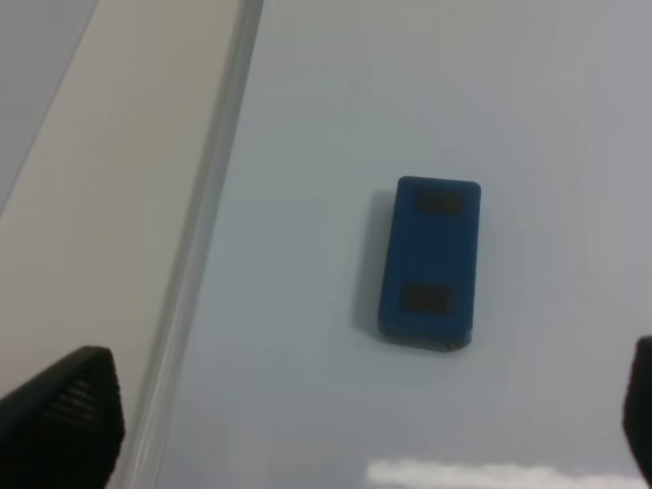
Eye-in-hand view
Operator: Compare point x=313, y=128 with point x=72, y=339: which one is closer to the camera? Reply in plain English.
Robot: Of point x=313, y=128 and point x=72, y=339, nearest the camera position is point x=72, y=339.
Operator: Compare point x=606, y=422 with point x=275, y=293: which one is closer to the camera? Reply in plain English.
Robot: Of point x=606, y=422 and point x=275, y=293, nearest the camera position is point x=606, y=422.
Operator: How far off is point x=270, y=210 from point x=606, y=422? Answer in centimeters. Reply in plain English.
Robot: The straight-line distance between point x=606, y=422 and point x=270, y=210 is 24.2 centimetres.
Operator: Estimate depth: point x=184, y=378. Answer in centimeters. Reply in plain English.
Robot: The camera depth at point x=184, y=378 is 37.0 centimetres.
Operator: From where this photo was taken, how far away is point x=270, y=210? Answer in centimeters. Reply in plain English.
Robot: The distance between the lens and point x=270, y=210 is 42.4 centimetres.
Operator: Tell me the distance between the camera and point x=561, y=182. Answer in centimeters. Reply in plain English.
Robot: The photo places point x=561, y=182 at a depth of 41.6 centimetres.
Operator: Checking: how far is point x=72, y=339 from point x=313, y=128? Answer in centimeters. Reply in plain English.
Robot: Point x=72, y=339 and point x=313, y=128 are 21.7 centimetres apart.
